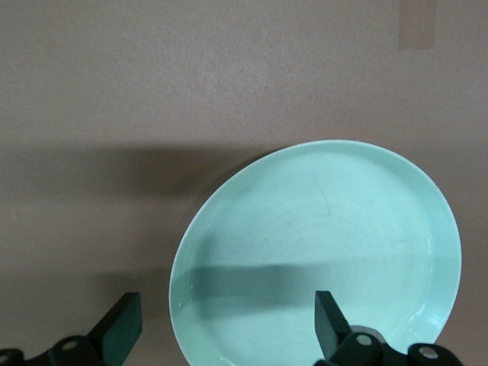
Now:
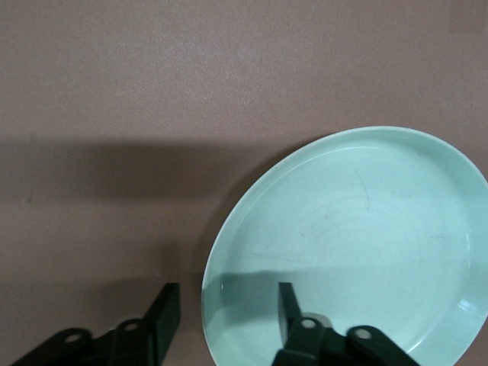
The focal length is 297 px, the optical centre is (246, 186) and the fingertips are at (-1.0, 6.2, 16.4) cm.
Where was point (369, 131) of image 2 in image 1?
[324, 144]
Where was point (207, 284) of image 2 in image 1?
[174, 284]
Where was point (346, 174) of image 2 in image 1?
[305, 183]
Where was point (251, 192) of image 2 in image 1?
[213, 201]
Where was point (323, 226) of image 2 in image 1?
[286, 231]
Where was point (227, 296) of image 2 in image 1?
[196, 295]
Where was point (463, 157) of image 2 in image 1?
[417, 168]
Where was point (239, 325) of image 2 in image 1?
[207, 319]
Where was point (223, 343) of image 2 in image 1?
[192, 336]
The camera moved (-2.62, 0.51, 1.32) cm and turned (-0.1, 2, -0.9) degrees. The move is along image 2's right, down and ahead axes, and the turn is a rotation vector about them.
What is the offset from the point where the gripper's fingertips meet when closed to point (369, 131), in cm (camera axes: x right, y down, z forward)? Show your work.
Match in image 1: (324, 144)
Lens distortion: small
With the camera's turn undone = (324, 144) rotated by (0.1, -2, 0.9) degrees = (314, 145)
Parallax in x = 314 - 369 = -55 px
Pixels from centre = 314 - 246 = 68 px
Depth = (focal length · move right - pixels from centre · move ahead) / parallax = (297 · (-2.62) - 68 · 1.32) / (-55) = (-778.14 - 89.76) / (-55) = -867.9 / (-55) = 15.8 cm
Right of the camera = (x - centre x) · depth / focal length = (369 - 246) · 15.8 / 297 = 6.5 cm
Down from the camera = (y - centre y) · depth / focal length = (131 - 186) · 15.8 / 297 = -2.9 cm
Offset = (right, down, depth) - fingertips = (6.5, -2.9, 15.8) - (-1.0, 6.2, 16.4) = (7.5, -9.1, -0.6) cm
Between the fingers? no
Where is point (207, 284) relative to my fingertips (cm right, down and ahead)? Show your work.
Match in image 1: (174, 284)
Lens distortion: small
With the camera's turn undone = (174, 284) rotated by (0.1, -2, 0.9) degrees = (161, 283)
Parallax in x = 161 - 207 = -46 px
Pixels from centre = 161 - 246 = -85 px
Depth = (focal length · move right - pixels from centre · move ahead) / parallax = (297 · (-2.62) - (-85) · 1.32) / (-46) = (-778.14 - (-112.2)) / (-46) = -665.94 / (-46) = 14.5 cm
Right of the camera = (x - centre x) · depth / focal length = (207 - 246) · 14.5 / 297 = -1.9 cm
Down from the camera = (y - centre y) · depth / focal length = (284 - 186) · 14.5 / 297 = 4.8 cm
Offset = (right, down, depth) - fingertips = (-1.9, 4.8, 14.5) - (-1.0, 6.2, 16.4) = (-0.9, -1.4, -1.9) cm
Between the fingers? maybe
